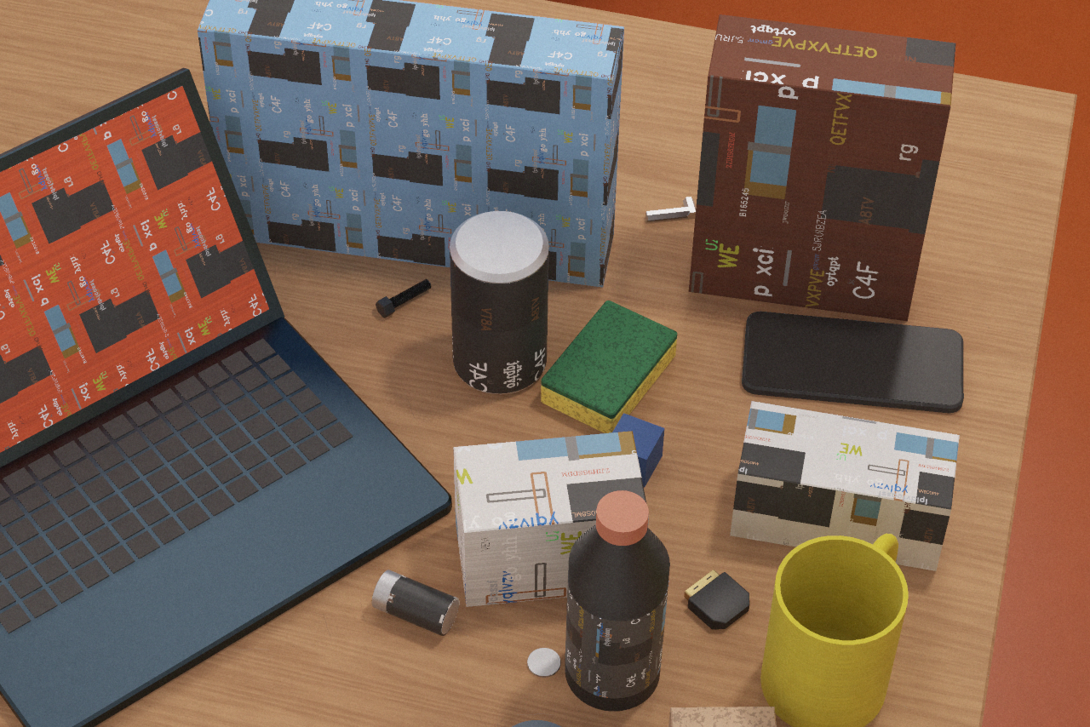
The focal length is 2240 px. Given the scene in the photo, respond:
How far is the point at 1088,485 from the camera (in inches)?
97.57

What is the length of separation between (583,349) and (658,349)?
0.05 meters

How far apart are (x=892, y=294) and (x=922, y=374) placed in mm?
64

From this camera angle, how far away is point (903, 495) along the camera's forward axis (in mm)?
1417

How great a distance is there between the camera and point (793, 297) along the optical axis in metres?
1.61

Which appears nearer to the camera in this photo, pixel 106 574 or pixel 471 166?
pixel 106 574

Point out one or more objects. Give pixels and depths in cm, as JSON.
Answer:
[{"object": "sponge", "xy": [608, 367], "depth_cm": 154.1}, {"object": "coin", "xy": [543, 662], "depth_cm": 141.1}]

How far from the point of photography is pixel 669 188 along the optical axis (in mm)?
1692

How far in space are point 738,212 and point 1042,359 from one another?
1.14 metres

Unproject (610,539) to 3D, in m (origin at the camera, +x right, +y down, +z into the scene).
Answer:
(0.037, 0.101, 1.282)

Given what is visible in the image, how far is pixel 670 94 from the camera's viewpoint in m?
1.76

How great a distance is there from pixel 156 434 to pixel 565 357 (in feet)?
0.93

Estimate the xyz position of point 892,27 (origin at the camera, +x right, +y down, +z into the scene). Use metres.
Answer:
(0.463, -0.447, 2.979)

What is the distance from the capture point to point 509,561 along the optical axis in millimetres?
1407

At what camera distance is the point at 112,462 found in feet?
4.91

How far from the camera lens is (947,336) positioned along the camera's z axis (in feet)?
5.20

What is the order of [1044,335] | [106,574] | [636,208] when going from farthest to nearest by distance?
[1044,335], [636,208], [106,574]

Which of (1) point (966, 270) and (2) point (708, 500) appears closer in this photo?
(2) point (708, 500)
